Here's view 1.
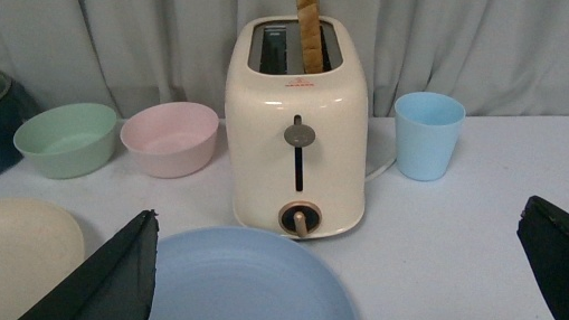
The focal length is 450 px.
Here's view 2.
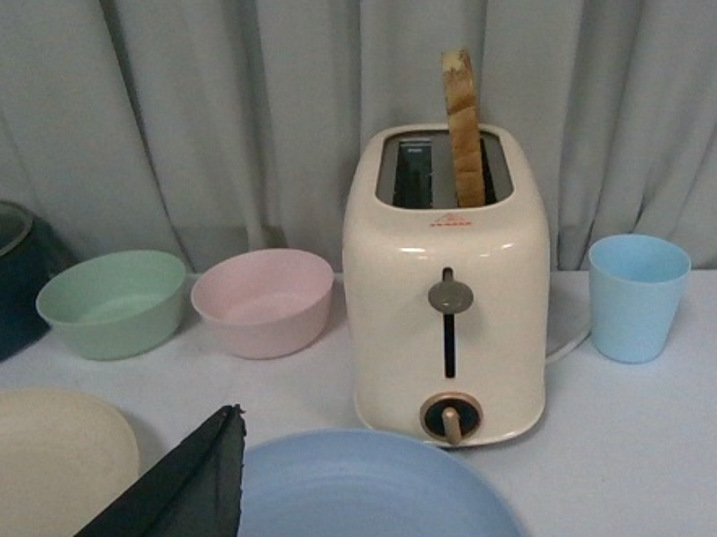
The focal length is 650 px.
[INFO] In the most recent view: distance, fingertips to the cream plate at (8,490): 0.438m.
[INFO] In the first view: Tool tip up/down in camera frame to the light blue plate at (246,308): Down.
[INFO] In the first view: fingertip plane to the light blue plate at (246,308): 0.165m.
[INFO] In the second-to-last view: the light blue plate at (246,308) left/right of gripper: Left.
